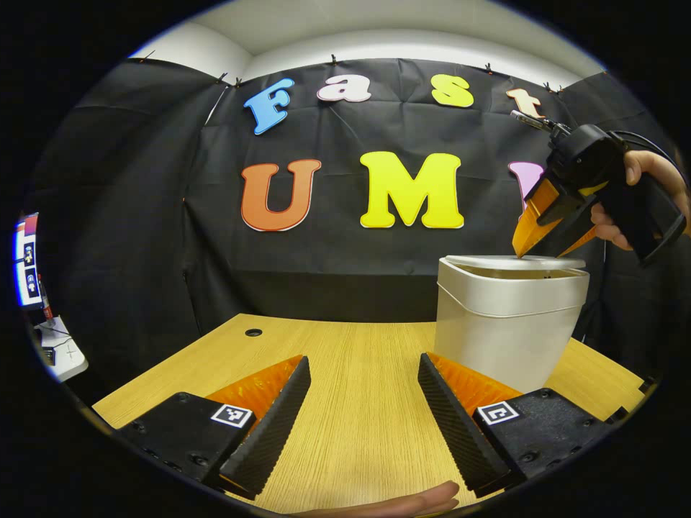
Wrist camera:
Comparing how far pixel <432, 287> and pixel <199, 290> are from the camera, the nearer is pixel <432, 287>.
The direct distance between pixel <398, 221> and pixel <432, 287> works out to 254 millimetres.
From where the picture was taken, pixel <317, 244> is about 712 millimetres away.
